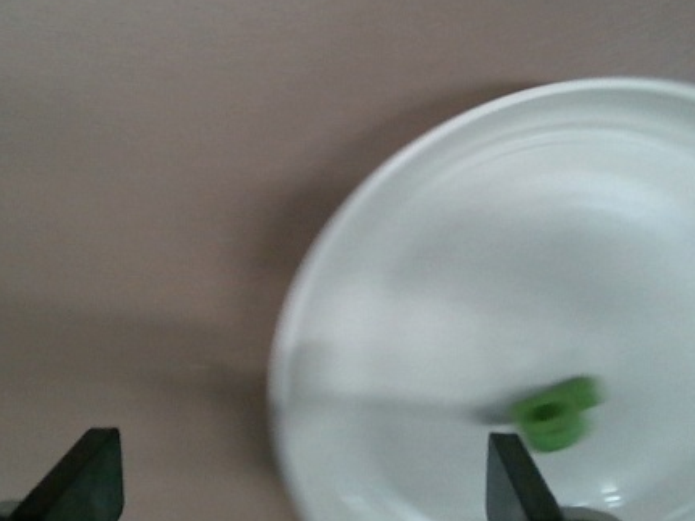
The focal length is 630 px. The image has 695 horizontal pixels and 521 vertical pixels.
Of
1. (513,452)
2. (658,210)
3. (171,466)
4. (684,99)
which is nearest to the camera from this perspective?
(513,452)

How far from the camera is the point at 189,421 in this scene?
0.751 ft

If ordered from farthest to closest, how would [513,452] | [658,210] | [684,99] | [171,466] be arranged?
[171,466] > [658,210] > [684,99] > [513,452]

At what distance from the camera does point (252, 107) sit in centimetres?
19.8

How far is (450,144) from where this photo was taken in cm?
18.4

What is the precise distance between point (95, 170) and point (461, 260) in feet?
0.408

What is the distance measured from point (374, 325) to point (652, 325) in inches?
3.83

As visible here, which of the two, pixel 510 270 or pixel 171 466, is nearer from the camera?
pixel 510 270

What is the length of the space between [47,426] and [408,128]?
16.7 centimetres

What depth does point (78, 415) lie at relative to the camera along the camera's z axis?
0.227 metres

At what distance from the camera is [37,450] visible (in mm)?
231

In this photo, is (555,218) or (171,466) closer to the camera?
(555,218)

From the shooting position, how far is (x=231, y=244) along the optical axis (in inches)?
8.29

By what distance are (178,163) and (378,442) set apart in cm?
11.8

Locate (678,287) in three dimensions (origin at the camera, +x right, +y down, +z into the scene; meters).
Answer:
(0.114, 0.009, 0.214)

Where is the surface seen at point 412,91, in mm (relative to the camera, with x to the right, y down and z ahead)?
(21, -55, 198)

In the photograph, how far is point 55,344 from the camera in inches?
8.65

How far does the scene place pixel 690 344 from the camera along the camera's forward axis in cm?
22.0

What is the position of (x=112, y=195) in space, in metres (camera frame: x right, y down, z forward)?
(-0.078, -0.021, 0.205)

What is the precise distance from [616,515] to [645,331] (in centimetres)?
7.2

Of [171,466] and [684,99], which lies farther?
[171,466]

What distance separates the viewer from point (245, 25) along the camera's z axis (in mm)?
191

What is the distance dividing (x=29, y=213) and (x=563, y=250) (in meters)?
0.179
